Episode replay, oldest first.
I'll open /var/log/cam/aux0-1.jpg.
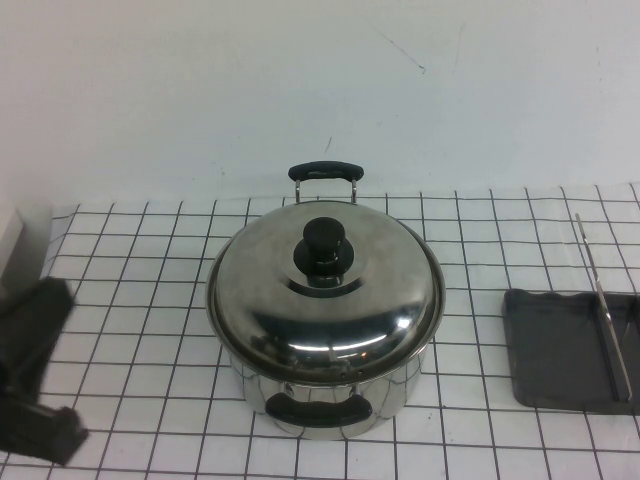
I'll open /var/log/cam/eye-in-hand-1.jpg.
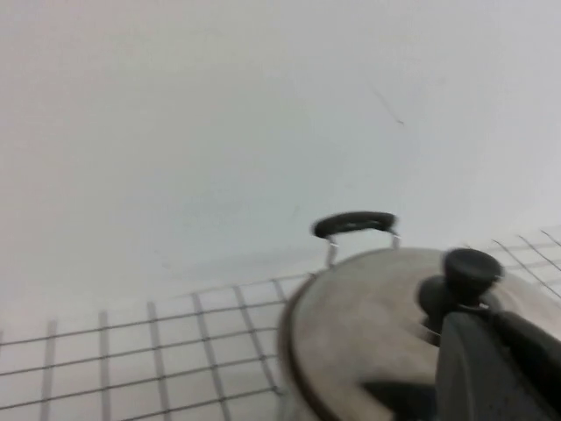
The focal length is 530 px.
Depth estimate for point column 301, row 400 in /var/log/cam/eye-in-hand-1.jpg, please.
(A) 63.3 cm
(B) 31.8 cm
B
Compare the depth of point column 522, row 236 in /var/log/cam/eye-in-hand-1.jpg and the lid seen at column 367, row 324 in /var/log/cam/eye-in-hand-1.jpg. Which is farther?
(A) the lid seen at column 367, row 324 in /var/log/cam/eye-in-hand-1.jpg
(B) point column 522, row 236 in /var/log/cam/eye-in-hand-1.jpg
B
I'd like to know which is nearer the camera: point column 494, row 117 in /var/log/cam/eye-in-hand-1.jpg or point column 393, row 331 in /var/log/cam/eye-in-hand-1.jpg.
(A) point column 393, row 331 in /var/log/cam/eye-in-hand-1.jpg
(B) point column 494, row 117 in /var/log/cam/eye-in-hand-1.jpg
A
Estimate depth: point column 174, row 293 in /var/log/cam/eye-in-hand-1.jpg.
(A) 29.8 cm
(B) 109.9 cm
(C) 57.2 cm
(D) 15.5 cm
C
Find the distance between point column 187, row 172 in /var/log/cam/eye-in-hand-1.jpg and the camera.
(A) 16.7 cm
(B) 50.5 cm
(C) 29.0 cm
B
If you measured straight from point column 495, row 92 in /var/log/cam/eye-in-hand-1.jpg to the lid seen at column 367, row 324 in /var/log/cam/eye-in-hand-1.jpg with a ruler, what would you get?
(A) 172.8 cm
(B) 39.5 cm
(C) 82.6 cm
B
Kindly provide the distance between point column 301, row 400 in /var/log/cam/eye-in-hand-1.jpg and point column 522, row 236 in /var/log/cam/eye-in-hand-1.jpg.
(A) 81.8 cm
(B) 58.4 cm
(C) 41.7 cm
B
